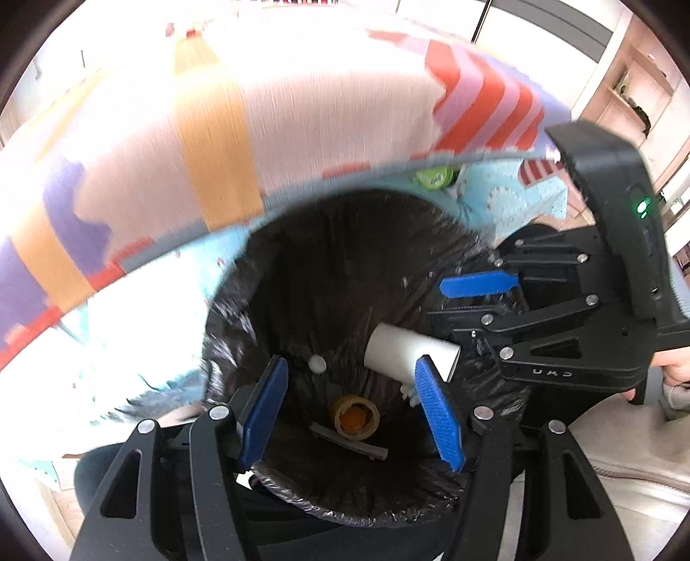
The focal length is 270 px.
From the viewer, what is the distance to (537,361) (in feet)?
0.303

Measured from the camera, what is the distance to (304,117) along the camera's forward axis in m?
0.087

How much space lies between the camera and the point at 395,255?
0.819 feet

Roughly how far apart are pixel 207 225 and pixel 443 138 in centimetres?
13.7

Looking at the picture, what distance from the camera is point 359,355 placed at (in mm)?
301

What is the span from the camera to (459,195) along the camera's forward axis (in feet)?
1.522

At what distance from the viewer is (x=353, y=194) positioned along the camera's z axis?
0.599 feet

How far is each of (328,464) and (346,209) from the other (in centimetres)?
19.9

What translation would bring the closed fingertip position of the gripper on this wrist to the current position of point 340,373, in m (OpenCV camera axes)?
(-0.013, 0.055, 0.165)

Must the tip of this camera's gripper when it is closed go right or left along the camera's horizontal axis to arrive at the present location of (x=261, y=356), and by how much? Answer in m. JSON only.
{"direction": "left", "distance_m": 0.053}

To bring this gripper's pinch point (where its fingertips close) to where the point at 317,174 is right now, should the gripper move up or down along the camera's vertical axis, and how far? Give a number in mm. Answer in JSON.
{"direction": "up", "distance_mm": 89}

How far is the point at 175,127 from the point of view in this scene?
0.063m

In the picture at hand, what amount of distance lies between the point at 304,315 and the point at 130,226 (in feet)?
0.734

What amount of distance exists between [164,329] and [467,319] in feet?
1.106

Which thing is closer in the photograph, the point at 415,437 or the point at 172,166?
the point at 172,166

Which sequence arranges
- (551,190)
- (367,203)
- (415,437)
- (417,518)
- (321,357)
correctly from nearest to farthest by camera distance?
(417,518), (367,203), (415,437), (321,357), (551,190)

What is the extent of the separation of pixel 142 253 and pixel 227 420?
7.5 cm

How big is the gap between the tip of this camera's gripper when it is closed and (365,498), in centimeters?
10.1

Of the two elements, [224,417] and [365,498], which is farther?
[365,498]

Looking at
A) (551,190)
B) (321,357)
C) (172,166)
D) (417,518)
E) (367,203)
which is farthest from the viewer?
(551,190)

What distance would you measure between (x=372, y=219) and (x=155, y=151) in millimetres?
166

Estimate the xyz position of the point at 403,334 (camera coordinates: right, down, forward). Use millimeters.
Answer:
(56, 43, 283)

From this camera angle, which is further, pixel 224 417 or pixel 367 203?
pixel 367 203

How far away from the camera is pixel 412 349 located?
271 mm

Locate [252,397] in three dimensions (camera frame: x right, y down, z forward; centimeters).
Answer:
(-3.6, 3.7, 8.5)

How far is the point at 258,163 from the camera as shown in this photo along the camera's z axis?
90 millimetres

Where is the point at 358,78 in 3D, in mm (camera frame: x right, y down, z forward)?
(3, -95, 88)
